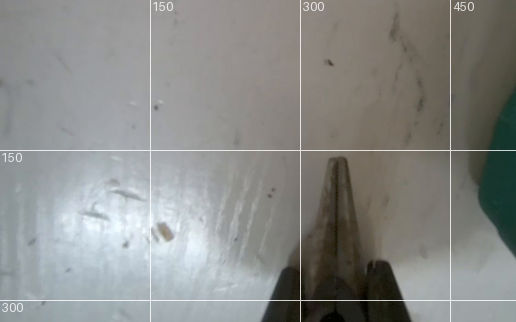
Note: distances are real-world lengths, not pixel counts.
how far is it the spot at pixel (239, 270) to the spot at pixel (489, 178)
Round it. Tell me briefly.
approx 0.08 m
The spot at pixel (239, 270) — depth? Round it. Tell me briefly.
Around 0.10 m.
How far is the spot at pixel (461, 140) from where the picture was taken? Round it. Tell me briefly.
The depth is 0.09 m.
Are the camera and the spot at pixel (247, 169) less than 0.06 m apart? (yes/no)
no
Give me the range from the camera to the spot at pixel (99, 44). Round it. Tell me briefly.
I'd estimate 0.08 m.
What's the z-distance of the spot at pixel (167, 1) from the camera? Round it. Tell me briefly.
I'd say 0.08 m.
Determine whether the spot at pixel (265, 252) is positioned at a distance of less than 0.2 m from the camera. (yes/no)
yes
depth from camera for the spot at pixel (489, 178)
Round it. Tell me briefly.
Approximately 0.08 m.
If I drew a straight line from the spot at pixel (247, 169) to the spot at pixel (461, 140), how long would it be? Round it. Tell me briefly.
Around 0.07 m, point to point.
